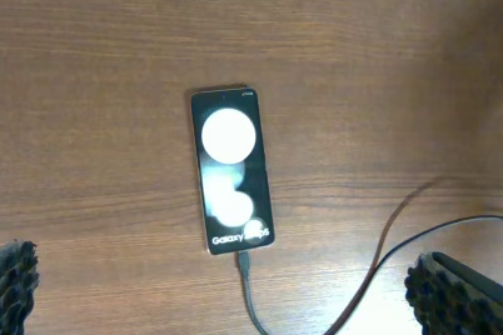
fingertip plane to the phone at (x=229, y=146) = 29.7cm.
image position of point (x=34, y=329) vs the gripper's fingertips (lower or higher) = Lower.
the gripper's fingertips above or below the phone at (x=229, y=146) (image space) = Below.
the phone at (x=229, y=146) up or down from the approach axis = Down.
